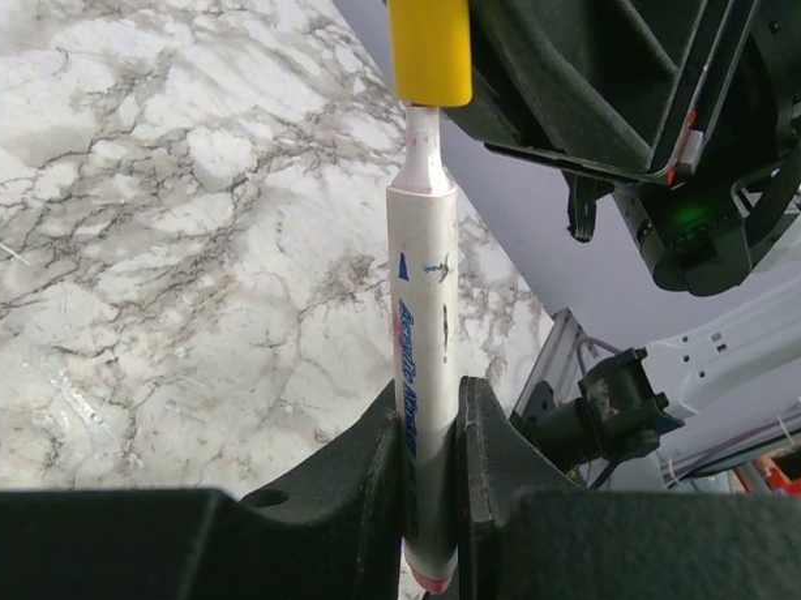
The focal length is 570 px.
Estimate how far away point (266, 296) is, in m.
0.39
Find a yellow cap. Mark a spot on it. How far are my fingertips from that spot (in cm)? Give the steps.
Where the fingertips would meet: pixel (435, 390), depth ≈ 14.9 cm
Yellow cap: pixel (436, 81), depth ≈ 8.3 cm
Ahead = object depth - fingertip depth = 8.3 - 14.9 = -6.6 cm
Right of the fingertips ≈ 0.3 cm
Down from the fingertips ≈ -5.4 cm
Total distance = √(ahead² + right² + down²) = √((-6.6)² + 0.3² + (-5.4)²) = 8.5 cm
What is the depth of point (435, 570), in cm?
11.7
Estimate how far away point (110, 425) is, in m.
0.27
